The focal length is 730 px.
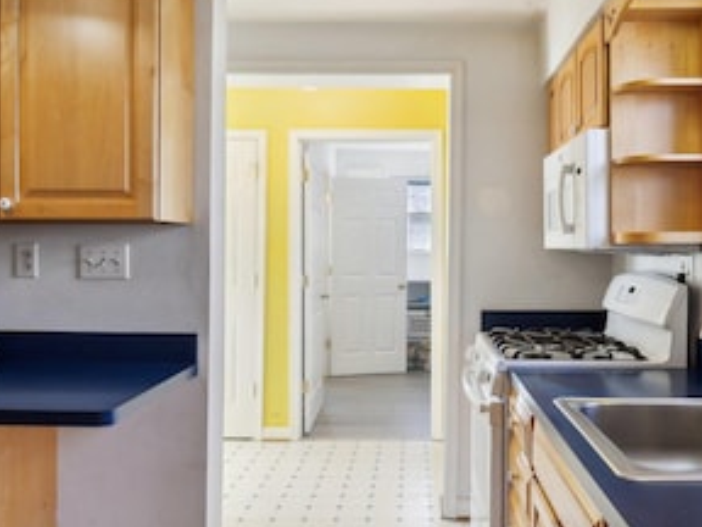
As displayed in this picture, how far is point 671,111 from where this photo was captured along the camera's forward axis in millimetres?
2325

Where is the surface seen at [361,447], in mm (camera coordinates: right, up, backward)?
(83, -1164, -4618)

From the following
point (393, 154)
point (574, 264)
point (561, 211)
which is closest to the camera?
point (561, 211)

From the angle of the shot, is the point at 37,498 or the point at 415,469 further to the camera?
the point at 415,469

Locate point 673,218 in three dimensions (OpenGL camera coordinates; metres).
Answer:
(1.07, 0.15, -2.33)

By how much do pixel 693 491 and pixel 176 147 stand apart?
1.78m

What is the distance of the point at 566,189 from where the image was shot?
8.47ft

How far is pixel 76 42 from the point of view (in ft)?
7.28

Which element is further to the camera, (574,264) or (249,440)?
(249,440)

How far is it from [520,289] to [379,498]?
4.21 feet

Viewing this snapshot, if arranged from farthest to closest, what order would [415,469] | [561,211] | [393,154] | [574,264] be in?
[393,154]
[415,469]
[574,264]
[561,211]

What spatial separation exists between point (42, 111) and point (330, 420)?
11.8 feet

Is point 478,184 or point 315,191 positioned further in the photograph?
point 315,191

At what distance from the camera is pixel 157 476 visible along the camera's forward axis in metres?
2.45

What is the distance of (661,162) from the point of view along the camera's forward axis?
7.43 feet

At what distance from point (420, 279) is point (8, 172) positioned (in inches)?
234

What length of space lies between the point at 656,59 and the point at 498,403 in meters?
1.24

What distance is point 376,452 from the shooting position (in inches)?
177

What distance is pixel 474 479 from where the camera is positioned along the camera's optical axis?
3188 millimetres

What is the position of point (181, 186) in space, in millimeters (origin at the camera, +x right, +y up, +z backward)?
(-525, 241, -2367)

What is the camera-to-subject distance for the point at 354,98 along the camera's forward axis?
4803 millimetres

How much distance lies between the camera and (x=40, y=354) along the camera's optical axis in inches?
98.5

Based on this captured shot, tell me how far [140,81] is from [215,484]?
1.33 m
